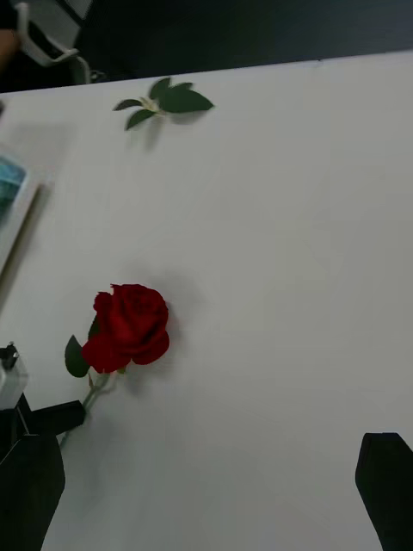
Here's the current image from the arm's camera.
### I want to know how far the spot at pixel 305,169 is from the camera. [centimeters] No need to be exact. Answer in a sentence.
The range from the camera to the spot at pixel 305,169 is 34 cm.

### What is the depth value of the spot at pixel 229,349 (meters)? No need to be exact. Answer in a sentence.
In this image, the depth of the spot at pixel 229,349 is roughly 0.33 m.

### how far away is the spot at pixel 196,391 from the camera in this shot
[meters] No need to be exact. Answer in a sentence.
In camera coordinates, the spot at pixel 196,391 has a depth of 0.34 m.

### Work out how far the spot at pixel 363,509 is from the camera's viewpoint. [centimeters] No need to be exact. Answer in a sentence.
The camera is separated from the spot at pixel 363,509 by 24 cm.

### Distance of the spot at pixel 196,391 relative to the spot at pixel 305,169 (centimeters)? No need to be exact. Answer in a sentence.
The straight-line distance between the spot at pixel 305,169 and the spot at pixel 196,391 is 25 cm.

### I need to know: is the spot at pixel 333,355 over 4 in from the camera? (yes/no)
yes

